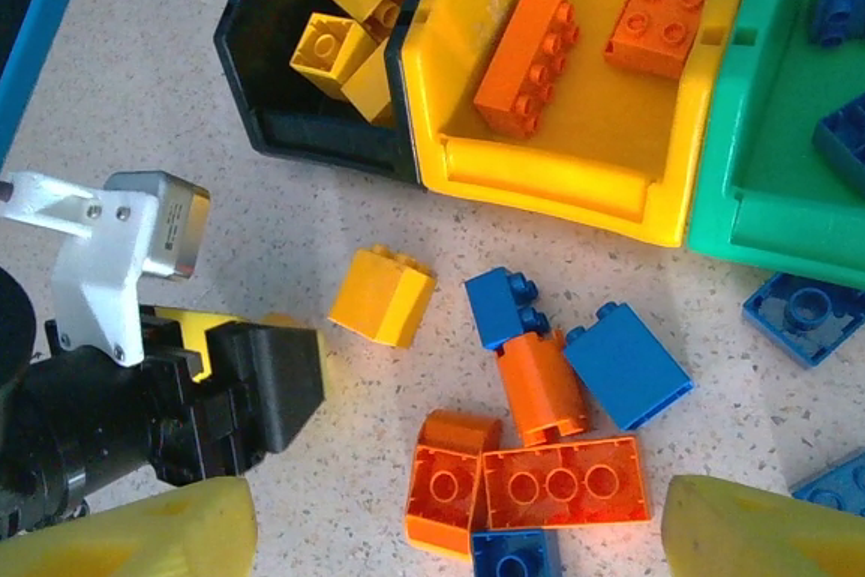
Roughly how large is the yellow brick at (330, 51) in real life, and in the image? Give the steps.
Physical size ≈ 3.9 cm
Endpoints: (311, 81), (351, 19)
Size in the image = √((351 − 311)² + (81 − 19)²) = 74 px
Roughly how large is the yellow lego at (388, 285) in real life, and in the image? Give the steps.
Physical size ≈ 4.3 cm
Endpoints: (366, 337), (401, 255)
Size in the image = √((401 − 366)² + (337 − 255)²) = 89 px
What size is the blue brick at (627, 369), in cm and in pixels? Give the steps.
Physical size ≈ 4.0 cm
Endpoints: (594, 326), (660, 411)
Size in the image = √((660 − 594)² + (411 − 326)²) = 108 px
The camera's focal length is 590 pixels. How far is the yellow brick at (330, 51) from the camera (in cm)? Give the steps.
Depth = focal length × physical size ÷ size in the image = 590 × 3.9 ÷ 74 = 31.1 cm
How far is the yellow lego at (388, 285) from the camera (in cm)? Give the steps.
Depth = focal length × physical size ÷ size in the image = 590 × 4.3 ÷ 89 = 28.5 cm
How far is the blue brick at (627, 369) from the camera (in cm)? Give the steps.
Depth = focal length × physical size ÷ size in the image = 590 × 4.0 ÷ 108 = 21.9 cm
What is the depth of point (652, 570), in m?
0.23
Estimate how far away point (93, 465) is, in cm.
21.3
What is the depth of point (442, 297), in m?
0.30
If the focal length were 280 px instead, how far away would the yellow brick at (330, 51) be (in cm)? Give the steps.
Depth = focal length × physical size ÷ size in the image = 280 × 3.9 ÷ 74 = 14.8 cm
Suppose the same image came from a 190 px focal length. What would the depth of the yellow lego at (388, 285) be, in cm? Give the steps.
Depth = focal length × physical size ÷ size in the image = 190 × 4.3 ÷ 89 = 9.2 cm
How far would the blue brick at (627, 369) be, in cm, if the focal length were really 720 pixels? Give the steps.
Depth = focal length × physical size ÷ size in the image = 720 × 4.0 ÷ 108 = 26.7 cm
